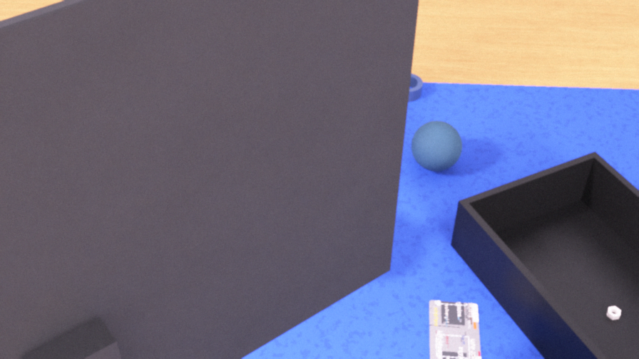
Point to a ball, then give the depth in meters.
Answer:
(436, 145), 1.033 meters

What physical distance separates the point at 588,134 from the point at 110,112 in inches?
33.06

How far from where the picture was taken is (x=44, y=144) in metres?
0.446

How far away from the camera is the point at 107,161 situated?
48.0 centimetres

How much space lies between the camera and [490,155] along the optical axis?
110.4 cm

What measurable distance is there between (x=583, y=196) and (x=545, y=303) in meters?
0.250

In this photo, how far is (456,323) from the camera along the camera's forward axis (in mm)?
895

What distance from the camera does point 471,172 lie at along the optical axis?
107.9cm

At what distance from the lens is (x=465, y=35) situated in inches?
107.38

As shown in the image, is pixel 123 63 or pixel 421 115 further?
pixel 421 115

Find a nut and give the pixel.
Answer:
(615, 310)

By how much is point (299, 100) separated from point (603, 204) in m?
0.581

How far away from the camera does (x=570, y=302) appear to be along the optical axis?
91.6 centimetres

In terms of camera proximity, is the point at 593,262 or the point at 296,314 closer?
the point at 296,314

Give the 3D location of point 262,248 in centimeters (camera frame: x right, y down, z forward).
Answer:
(-4.4, 5.3, 62.4)

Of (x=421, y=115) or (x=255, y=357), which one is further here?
(x=421, y=115)

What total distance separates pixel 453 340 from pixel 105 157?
20.46 inches

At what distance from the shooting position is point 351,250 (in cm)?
70.8

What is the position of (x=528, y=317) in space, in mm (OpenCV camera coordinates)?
(223, 148, 869)
